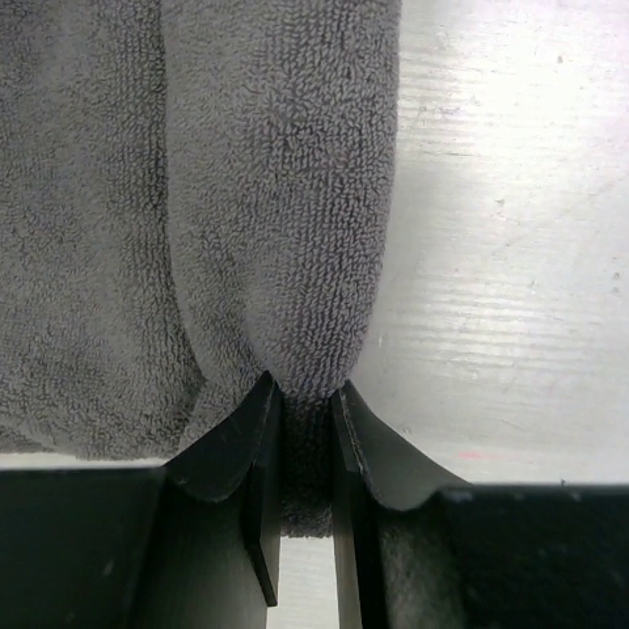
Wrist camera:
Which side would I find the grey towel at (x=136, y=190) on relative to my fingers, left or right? left
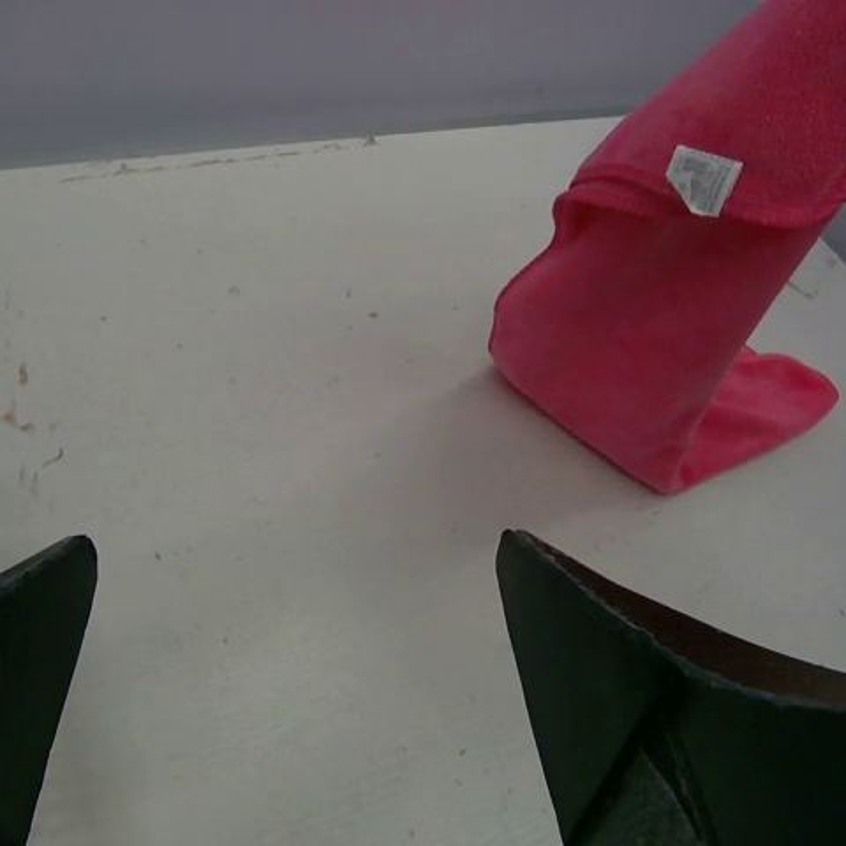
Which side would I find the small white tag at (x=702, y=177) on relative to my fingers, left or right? right
